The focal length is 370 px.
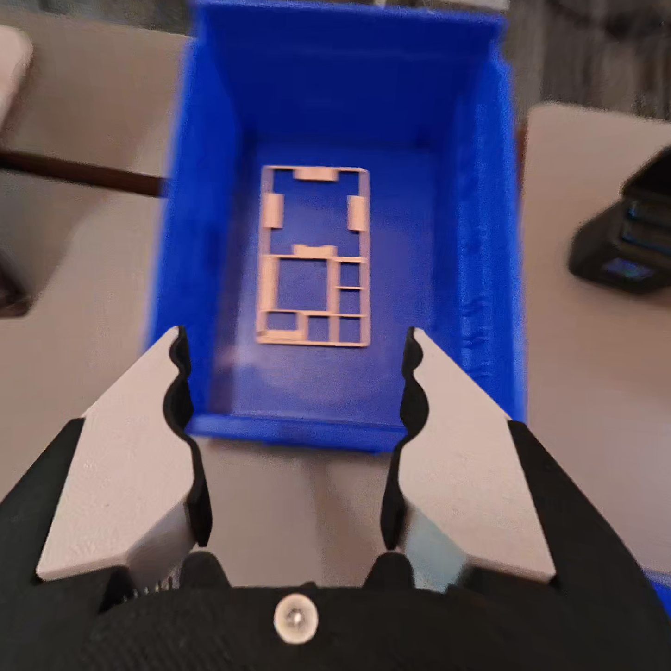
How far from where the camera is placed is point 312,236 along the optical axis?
0.337 m

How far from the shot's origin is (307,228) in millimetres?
338

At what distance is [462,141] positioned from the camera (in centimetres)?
31.5

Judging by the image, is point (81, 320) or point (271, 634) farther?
point (81, 320)

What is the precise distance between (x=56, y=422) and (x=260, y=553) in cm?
19.4

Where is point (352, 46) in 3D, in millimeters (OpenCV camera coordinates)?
(8, -208, 289)

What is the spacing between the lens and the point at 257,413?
29.3 cm

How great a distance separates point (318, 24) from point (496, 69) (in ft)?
0.410

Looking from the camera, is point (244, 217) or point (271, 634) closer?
point (271, 634)

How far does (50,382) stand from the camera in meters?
0.280

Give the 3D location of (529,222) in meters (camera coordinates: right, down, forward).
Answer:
(0.171, -0.101, 0.369)

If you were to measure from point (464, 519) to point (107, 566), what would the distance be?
6.1 cm

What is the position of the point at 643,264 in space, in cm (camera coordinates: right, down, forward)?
(23.5, -5.3, 32.4)

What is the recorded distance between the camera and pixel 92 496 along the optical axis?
63 mm

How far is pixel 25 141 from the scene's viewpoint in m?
0.329

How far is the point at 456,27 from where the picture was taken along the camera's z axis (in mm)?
279

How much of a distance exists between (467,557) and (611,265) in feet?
1.146

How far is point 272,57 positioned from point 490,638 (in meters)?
0.355

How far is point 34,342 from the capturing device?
0.939 feet
